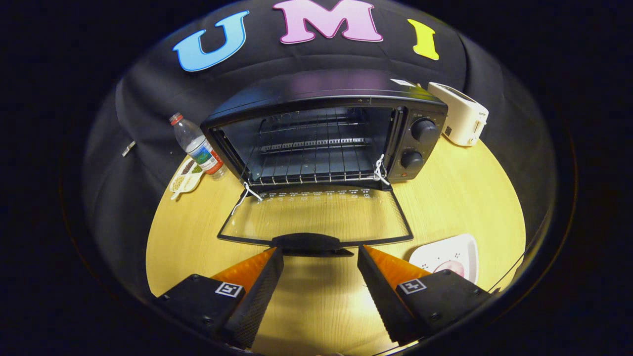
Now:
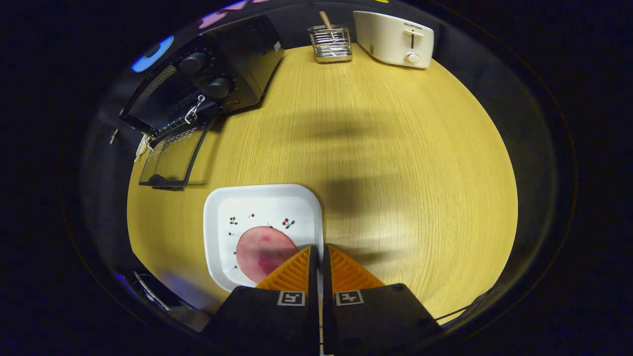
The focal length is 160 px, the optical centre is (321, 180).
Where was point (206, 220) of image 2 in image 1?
hidden
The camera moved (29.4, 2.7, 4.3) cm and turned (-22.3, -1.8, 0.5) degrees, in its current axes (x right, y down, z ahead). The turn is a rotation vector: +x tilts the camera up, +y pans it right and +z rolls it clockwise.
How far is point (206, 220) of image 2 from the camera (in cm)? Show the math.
Same point in image 1: hidden, so can't triangulate
Depth by eye: about 16.3 cm
